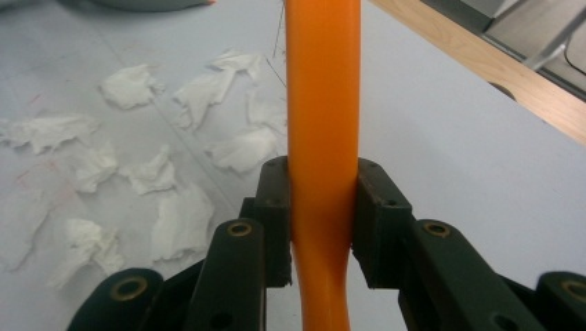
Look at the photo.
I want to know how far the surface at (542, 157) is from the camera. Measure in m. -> The camera is 0.277 meters from the surface at (542, 157).
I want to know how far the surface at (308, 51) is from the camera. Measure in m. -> The camera is 0.081 meters from the surface at (308, 51).
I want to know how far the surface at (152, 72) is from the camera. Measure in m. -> The camera is 0.295 meters from the surface at (152, 72).
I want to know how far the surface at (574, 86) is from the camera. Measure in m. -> The camera is 1.240 meters from the surface at (574, 86).
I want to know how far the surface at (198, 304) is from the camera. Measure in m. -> The camera is 0.050 meters from the surface at (198, 304).
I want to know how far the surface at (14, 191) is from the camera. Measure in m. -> The camera is 0.222 meters from the surface at (14, 191).
